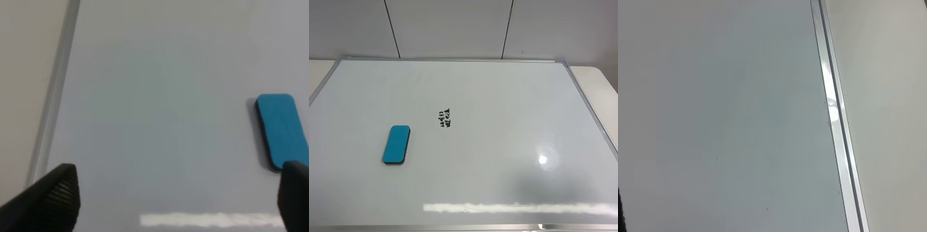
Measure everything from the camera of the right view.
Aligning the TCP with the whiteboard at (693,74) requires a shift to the left.
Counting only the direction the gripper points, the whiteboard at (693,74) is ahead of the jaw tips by 14.5 inches.
